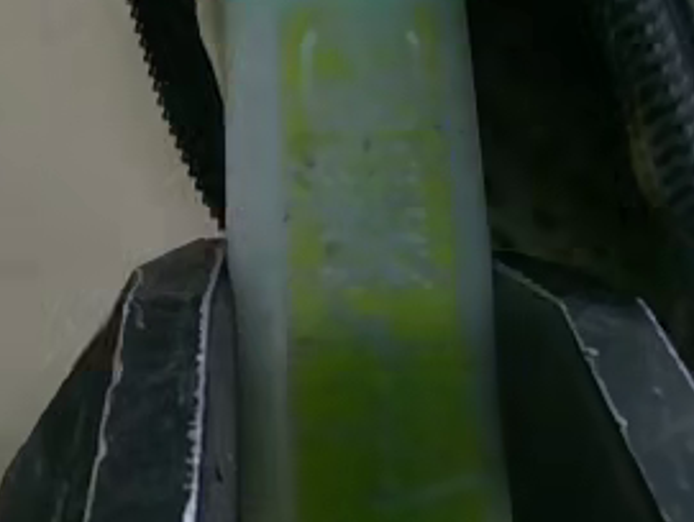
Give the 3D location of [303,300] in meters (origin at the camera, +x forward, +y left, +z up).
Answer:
(0.085, 0.004, -0.003)

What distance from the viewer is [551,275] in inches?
3.37

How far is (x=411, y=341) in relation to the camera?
86 mm

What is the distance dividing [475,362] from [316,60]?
2.9cm

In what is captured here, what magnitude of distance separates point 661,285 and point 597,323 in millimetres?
17

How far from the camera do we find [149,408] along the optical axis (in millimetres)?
68

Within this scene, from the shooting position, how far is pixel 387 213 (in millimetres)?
87

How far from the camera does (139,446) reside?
0.213 feet

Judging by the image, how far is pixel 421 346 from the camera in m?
0.086

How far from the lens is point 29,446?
66 millimetres

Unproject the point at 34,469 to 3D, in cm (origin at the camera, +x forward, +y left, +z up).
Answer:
(6.4, 2.0, -1.3)

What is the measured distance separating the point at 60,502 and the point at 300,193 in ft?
0.115

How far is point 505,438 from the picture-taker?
0.087m

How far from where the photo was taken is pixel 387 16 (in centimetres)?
8.9

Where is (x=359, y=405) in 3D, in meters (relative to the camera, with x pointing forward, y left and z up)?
(0.084, -0.001, -0.012)
